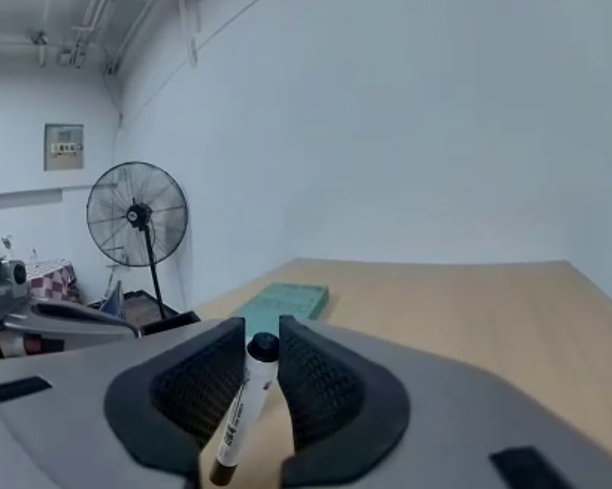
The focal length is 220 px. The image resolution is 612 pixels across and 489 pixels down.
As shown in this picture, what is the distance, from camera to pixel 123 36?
1.312m

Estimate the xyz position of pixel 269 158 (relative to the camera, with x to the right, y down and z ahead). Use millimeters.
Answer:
(-160, -389, 963)

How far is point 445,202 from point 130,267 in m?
3.037

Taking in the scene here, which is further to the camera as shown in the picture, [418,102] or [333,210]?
[333,210]

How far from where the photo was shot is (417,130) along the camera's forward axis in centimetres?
65.1

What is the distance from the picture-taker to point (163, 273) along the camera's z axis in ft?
5.929

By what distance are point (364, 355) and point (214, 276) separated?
1458 millimetres

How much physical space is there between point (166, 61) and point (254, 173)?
1.394m

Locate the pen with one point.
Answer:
(239, 406)

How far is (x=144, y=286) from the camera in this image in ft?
7.433

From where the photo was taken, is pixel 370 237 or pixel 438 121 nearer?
pixel 438 121

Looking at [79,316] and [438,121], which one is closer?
[79,316]

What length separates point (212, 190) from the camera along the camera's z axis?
121.5 centimetres

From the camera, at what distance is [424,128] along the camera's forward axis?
638mm

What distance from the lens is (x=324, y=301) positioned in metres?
0.560

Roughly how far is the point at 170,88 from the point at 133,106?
858 millimetres

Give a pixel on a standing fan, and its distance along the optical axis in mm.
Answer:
[138,216], 1277 mm

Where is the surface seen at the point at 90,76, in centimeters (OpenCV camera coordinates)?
(-249.8, -192.6, 143.0)

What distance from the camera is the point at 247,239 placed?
115.2cm
